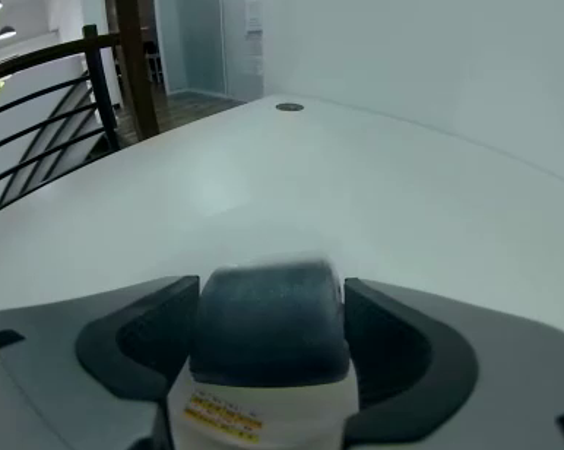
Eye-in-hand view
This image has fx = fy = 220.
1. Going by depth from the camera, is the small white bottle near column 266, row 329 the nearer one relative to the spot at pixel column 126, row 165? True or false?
true
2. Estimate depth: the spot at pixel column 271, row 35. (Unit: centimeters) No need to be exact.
45 cm
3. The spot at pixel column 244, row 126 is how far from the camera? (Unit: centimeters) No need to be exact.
35 cm
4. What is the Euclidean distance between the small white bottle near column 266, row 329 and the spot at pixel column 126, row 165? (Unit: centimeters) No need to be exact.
29 cm
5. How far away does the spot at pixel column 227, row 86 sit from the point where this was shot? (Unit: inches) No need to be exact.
137 in
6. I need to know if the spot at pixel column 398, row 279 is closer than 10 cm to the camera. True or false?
false
